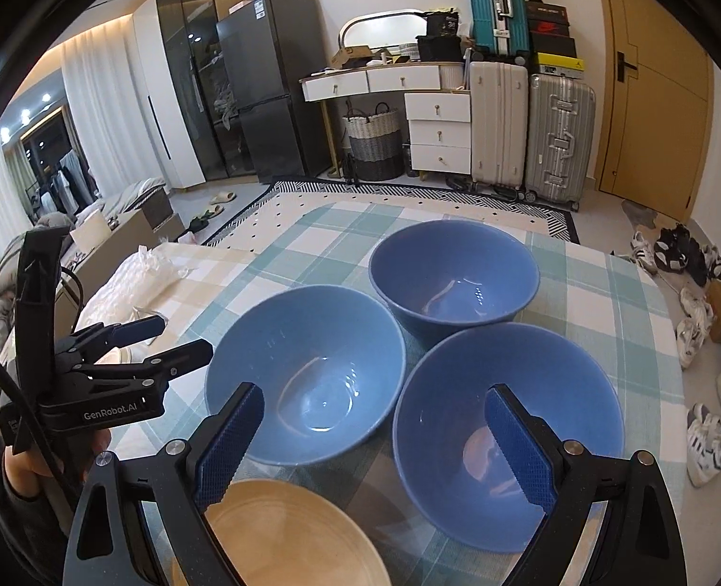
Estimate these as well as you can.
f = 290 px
Find a wooden plate. Give the pixel, then the depth in cm.
(285,540), 19.5 centimetres
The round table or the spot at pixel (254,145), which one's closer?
no round table visible
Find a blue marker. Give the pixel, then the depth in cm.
not in the image
